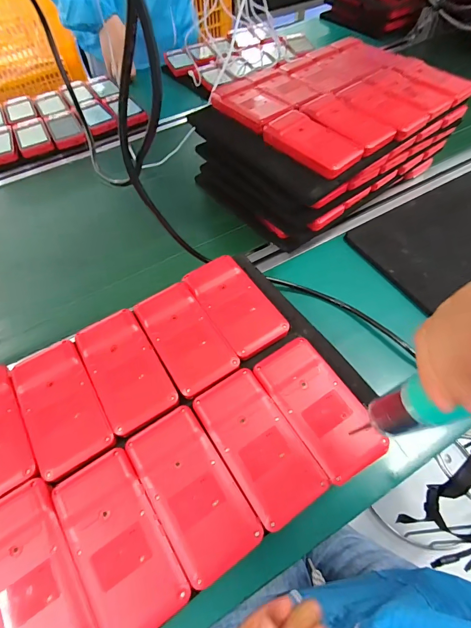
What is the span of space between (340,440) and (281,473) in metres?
0.057

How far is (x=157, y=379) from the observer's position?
0.311 m

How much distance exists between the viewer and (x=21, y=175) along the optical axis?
68.9 centimetres

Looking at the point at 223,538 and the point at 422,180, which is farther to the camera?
the point at 422,180

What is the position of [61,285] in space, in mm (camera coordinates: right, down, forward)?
(-282, -46, 539)

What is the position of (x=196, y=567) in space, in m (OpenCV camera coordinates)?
(-0.028, 0.182, 0.237)

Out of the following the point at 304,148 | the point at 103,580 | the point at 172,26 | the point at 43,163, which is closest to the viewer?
the point at 103,580

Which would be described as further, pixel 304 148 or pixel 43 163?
pixel 43 163

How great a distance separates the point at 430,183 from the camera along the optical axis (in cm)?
59.7

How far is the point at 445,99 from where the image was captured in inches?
18.76

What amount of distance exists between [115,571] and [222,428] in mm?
123

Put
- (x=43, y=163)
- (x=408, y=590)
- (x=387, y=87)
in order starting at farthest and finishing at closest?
(x=43, y=163) > (x=387, y=87) > (x=408, y=590)

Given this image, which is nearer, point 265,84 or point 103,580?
point 103,580

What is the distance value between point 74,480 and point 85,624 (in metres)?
0.093

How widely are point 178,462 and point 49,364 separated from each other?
0.159m

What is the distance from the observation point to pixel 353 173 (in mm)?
424

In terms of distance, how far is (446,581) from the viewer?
33.9 cm

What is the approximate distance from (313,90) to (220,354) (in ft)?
1.449

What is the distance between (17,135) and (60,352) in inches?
24.28

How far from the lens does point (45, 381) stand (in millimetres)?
309

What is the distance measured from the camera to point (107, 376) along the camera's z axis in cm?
31.4

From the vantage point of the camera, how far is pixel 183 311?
0.350 m

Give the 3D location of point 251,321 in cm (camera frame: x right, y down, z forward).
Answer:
(1.6, 0.8, 33.9)
